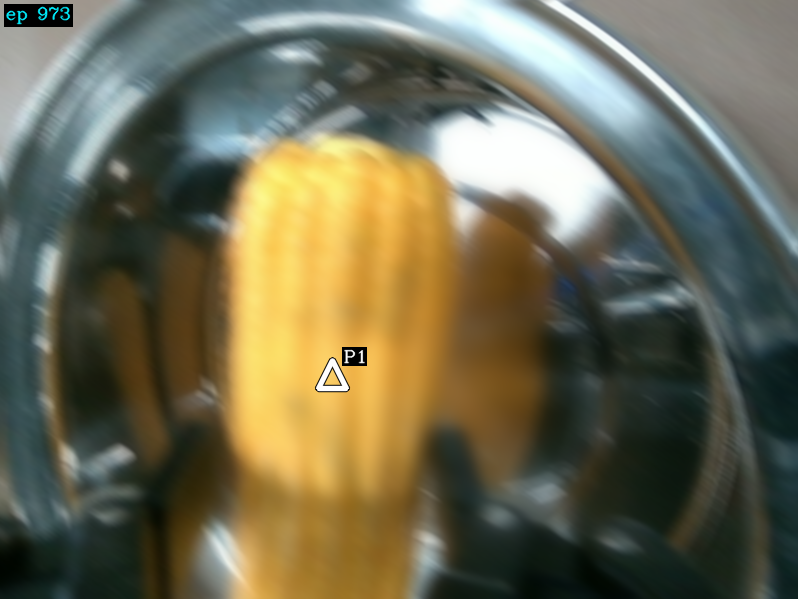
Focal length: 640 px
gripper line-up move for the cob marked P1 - right by 0 centimetres / up by 3 centimetres
